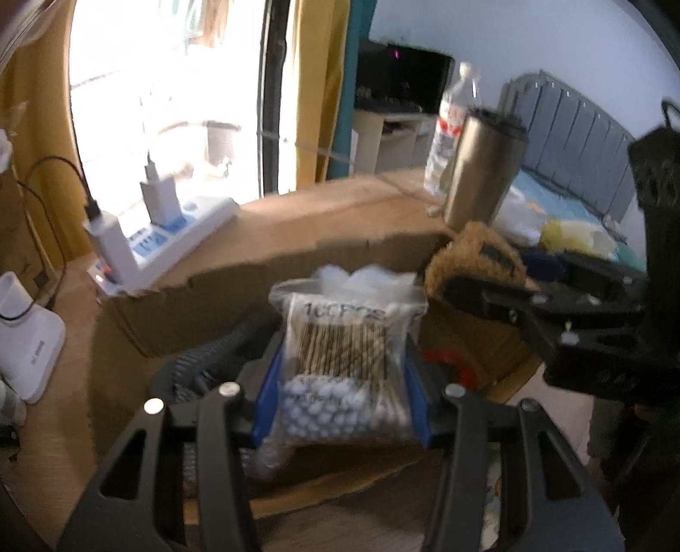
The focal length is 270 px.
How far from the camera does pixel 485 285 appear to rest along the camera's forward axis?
108 mm

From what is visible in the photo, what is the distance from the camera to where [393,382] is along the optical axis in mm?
95

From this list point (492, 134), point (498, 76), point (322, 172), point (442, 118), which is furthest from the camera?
point (498, 76)

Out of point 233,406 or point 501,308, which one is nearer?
point 233,406

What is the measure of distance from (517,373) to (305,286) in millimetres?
151

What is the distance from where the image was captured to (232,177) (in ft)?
5.033

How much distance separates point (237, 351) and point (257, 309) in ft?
0.108

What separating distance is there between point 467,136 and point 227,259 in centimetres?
29.9

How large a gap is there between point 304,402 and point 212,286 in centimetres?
9.4

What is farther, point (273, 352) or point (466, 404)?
point (273, 352)

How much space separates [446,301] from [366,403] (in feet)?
0.216

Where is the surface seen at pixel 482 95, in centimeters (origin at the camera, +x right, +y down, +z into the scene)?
(103.5, -130.1, 137.5)

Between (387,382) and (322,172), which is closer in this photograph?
(387,382)

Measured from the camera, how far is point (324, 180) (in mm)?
987

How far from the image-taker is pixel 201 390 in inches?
4.75

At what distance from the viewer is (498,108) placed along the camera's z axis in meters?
1.388

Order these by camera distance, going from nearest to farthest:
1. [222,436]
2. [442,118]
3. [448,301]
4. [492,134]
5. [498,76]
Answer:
[222,436], [448,301], [492,134], [442,118], [498,76]

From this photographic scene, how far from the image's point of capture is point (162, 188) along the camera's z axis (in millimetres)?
214

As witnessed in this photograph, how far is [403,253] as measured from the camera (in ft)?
0.644

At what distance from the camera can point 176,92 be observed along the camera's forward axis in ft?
3.310

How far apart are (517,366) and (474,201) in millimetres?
208

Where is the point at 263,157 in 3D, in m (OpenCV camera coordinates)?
(-0.342, -0.529, 1.062)

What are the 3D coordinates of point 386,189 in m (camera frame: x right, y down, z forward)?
(0.072, -0.135, 0.394)
